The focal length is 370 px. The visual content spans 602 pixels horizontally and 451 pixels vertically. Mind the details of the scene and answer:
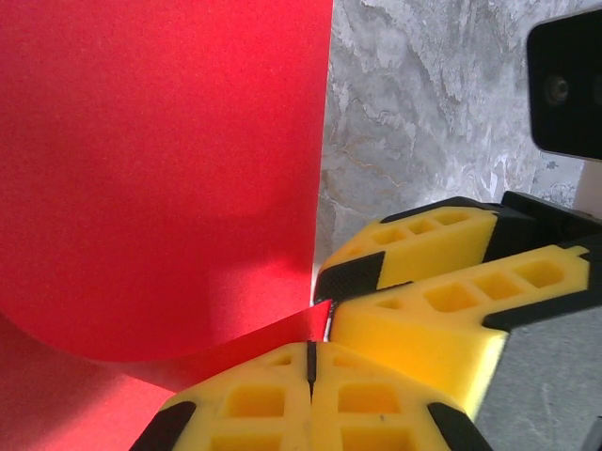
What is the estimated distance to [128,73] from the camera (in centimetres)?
7.3

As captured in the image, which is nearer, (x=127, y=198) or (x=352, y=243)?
(x=127, y=198)

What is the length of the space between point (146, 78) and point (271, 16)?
40 millimetres

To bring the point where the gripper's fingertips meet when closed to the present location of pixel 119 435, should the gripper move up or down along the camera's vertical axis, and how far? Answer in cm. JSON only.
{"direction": "down", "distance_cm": 1.9}

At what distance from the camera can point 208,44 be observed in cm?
8.5

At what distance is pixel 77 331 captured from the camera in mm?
78

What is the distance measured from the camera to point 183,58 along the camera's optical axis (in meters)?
0.082

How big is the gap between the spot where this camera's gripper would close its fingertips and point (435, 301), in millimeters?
36

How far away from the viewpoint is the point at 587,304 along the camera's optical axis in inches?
3.01

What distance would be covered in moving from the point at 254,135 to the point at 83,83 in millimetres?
44

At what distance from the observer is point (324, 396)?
0.065 metres

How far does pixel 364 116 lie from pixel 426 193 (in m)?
0.087

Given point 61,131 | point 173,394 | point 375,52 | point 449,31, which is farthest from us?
point 449,31

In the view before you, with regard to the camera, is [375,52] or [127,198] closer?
[127,198]

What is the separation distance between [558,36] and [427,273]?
82 mm

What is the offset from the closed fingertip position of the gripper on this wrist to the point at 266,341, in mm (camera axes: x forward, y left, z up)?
(19, 13, 0)

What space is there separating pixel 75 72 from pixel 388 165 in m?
0.131

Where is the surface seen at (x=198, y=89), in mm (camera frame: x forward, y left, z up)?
(86, 25, 32)

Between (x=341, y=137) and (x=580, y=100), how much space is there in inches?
2.93

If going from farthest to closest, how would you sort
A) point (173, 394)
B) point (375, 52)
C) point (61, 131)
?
point (375, 52)
point (173, 394)
point (61, 131)

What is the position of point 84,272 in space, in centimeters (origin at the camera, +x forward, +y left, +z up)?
(7.6, 4.6, -1.0)

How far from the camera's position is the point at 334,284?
0.114 metres

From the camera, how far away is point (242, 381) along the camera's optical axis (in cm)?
7.1

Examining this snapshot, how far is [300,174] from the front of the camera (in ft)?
0.401

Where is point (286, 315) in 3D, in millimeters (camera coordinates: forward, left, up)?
(135, 7, -33)

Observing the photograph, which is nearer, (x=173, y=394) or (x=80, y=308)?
(x=80, y=308)

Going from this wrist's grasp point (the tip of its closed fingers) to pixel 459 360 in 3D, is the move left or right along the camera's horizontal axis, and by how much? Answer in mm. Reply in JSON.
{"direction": "right", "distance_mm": 31}
